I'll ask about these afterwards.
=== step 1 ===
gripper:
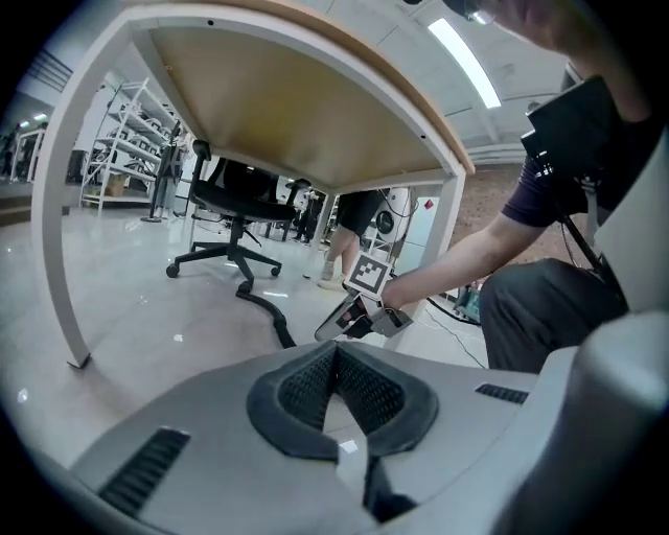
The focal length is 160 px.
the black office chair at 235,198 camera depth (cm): 59.0
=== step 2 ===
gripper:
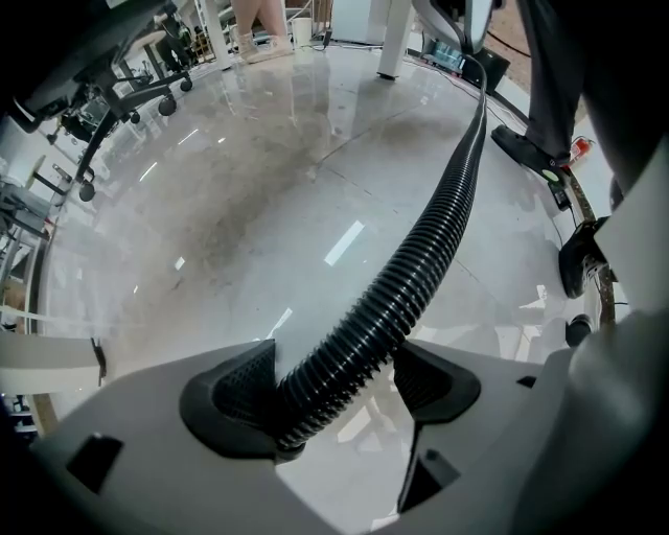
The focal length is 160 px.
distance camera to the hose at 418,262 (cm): 9.6
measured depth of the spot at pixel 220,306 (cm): 10.8
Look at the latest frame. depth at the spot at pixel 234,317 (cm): 10.6
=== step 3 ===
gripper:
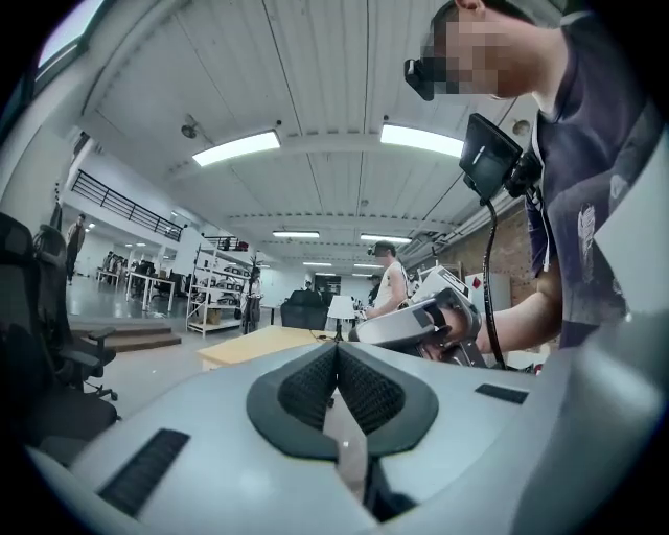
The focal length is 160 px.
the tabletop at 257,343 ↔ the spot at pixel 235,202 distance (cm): 321.8
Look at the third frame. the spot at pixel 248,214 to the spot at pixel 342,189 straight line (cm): 236.8
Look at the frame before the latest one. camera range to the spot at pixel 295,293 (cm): 11.4
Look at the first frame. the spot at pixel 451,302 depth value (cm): 204.8
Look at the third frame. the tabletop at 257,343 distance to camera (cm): 88.8
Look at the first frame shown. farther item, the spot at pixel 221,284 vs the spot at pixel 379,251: spot at pixel 379,251
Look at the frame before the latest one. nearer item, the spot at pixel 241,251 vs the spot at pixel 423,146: spot at pixel 241,251
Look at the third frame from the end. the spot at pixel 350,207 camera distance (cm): 93.1
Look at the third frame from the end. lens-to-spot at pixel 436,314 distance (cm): 126.2
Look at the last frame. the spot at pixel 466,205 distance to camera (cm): 246.5
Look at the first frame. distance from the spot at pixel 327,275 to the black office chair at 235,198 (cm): 83.7
